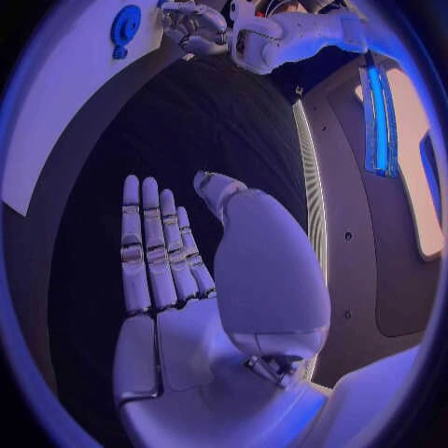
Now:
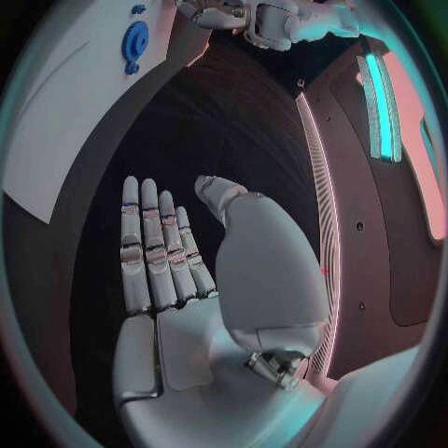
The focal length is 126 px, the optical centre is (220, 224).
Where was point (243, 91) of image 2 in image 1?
[240, 92]
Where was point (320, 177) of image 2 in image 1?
[311, 186]
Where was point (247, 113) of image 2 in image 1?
[243, 114]
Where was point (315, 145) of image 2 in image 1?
[308, 153]
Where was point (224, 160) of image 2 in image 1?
[215, 158]
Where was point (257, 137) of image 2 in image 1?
[250, 139]
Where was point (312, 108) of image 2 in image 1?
[308, 116]
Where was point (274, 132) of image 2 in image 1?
[269, 135]
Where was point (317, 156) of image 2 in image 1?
[310, 164]
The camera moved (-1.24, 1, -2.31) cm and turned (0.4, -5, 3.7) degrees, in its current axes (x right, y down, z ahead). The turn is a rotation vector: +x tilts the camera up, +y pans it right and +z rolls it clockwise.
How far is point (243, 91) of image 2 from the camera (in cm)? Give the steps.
Match in image 1: (240, 92)
Lens distortion: too large to triangulate
Depth by eye ≈ 105.6 cm
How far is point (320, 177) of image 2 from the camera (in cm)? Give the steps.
Match in image 1: (311, 186)
Lens distortion: too large to triangulate
Depth by eye ≈ 123.1 cm
